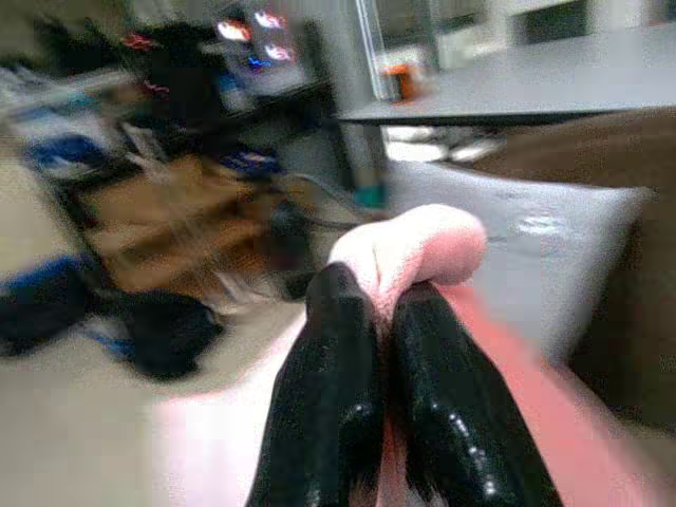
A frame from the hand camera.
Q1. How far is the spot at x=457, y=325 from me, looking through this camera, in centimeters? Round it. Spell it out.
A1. Seven centimetres

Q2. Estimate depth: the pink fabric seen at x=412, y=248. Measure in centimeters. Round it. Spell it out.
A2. Nine centimetres

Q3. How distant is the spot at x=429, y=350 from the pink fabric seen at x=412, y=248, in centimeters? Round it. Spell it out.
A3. Three centimetres

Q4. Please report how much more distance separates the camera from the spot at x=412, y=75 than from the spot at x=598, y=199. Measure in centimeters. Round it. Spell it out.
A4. Fifty-three centimetres

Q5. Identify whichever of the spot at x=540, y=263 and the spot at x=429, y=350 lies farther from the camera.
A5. The spot at x=540, y=263

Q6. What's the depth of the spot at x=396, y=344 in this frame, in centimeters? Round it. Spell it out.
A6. Seven centimetres

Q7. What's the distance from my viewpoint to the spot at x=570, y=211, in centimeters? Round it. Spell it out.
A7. Forty-eight centimetres

